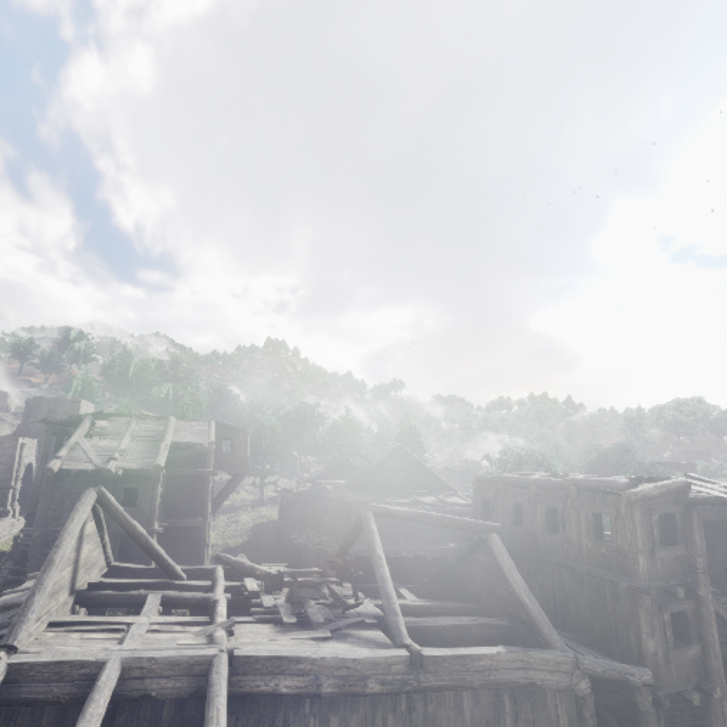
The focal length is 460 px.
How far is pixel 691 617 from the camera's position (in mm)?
14426

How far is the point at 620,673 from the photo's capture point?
12.6 m

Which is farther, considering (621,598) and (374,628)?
(621,598)

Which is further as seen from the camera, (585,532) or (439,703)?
(585,532)

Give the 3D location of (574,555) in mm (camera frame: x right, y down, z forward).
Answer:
(7420, 6912, 16610)

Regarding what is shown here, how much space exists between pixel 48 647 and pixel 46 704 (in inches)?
61.8

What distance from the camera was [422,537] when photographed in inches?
1123

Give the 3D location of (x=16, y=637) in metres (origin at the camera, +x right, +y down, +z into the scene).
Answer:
(-7.71, 6.13, 9.59)

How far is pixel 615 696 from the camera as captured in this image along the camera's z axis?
566 inches

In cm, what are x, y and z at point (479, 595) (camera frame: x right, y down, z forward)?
(422, 864, 1697)

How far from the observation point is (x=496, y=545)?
1666 centimetres

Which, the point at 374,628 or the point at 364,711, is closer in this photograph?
the point at 364,711

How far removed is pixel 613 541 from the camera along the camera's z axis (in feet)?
49.7

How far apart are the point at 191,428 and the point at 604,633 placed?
73.5ft

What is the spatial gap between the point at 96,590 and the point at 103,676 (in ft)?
23.4

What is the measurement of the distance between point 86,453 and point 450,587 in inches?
722

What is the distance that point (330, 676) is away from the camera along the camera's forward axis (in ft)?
35.1

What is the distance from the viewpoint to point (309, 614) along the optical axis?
43.5 feet

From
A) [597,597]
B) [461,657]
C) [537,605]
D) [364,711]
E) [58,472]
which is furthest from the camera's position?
[58,472]

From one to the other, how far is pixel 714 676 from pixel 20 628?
18.8 metres

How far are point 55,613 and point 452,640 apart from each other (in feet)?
37.4

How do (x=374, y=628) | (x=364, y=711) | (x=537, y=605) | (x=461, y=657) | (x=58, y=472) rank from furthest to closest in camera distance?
(x=58, y=472) → (x=537, y=605) → (x=374, y=628) → (x=461, y=657) → (x=364, y=711)

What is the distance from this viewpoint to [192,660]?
32.6ft
